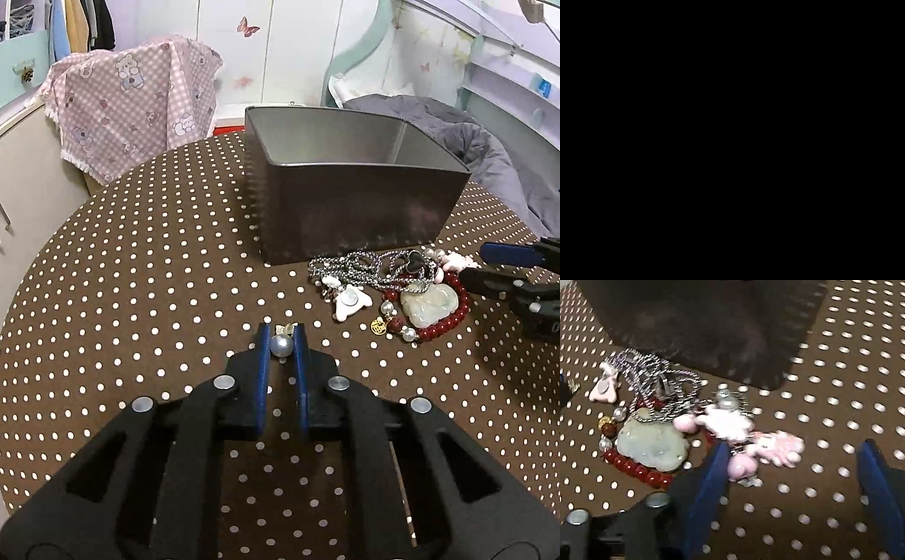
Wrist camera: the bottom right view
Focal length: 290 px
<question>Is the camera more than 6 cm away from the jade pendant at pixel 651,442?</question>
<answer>Yes</answer>
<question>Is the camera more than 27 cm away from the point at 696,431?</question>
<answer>No</answer>
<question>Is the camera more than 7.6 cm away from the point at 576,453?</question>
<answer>Yes</answer>
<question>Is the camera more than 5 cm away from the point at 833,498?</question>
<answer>Yes</answer>
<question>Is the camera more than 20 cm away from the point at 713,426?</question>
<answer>No</answer>
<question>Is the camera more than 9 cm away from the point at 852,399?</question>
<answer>Yes</answer>
